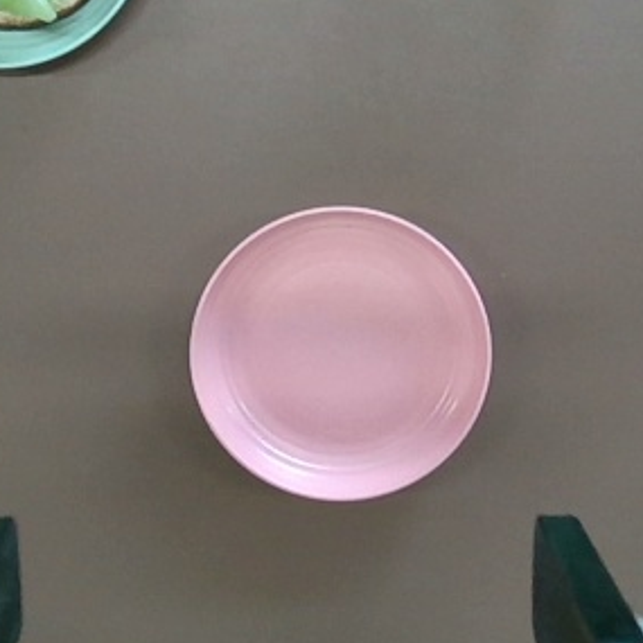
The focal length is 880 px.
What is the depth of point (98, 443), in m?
0.608
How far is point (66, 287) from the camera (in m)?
0.598
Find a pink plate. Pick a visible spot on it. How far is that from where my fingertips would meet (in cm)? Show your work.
Where the fingertips would meet: at (279, 536), depth ≈ 16.4 cm
Pink plate: at (339, 330), depth ≈ 59.6 cm
Forward = object depth - fingertip depth = 59.6 - 16.4 = 43.2 cm
Right of the fingertips ≈ 1.4 cm
Down from the fingertips ≈ 2.2 cm
Distance = sqrt(forward^2 + right^2 + down^2) = sqrt(43.2^2 + 1.4^2 + 2.2^2) = 43.3 cm
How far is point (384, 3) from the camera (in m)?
0.577
